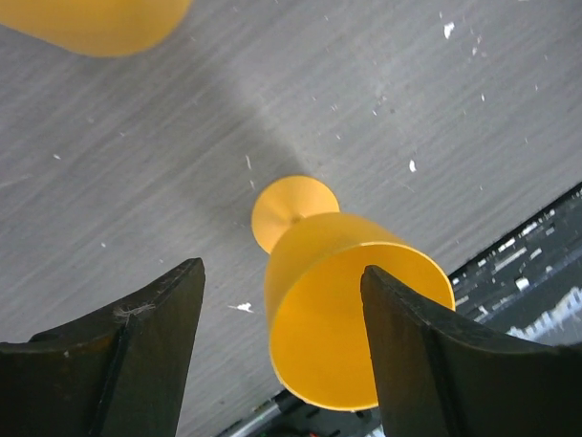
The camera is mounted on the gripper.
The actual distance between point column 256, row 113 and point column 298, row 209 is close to 3 inches.
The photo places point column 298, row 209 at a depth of 12 inches.
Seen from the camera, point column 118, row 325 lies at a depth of 3 inches.
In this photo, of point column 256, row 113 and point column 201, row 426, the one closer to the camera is point column 256, row 113.
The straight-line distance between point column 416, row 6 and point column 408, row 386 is 11 inches.
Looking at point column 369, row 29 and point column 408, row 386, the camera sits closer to point column 408, row 386.
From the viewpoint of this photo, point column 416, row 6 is 11 inches away.
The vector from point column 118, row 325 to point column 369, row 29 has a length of 11 inches.
